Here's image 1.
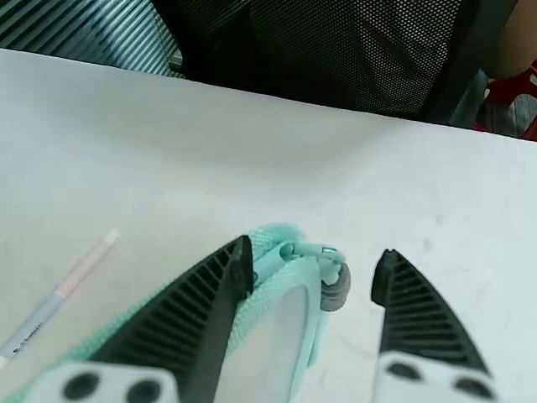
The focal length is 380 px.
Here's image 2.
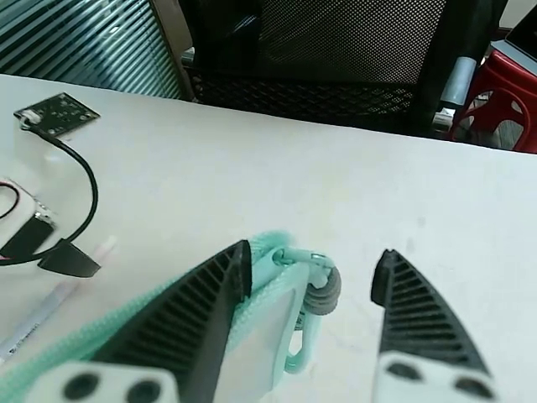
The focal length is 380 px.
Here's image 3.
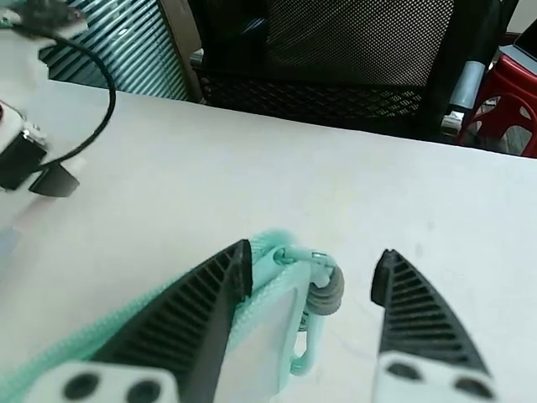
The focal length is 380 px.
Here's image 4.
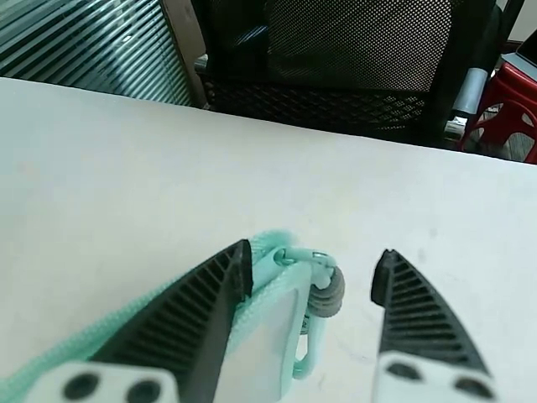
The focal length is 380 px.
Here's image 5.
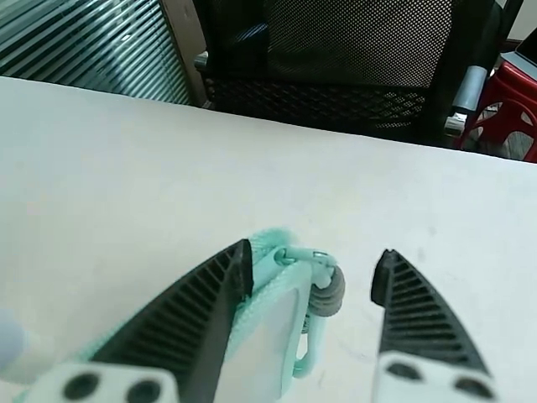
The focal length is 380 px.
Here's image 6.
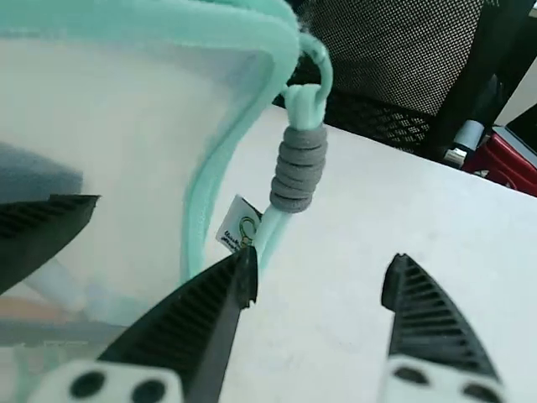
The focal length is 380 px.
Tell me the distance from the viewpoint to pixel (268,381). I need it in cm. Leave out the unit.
23.1
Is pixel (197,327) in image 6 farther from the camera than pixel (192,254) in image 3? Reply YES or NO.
NO
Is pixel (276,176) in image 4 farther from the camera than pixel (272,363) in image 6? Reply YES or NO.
YES
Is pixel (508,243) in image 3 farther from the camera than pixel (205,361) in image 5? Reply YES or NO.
YES
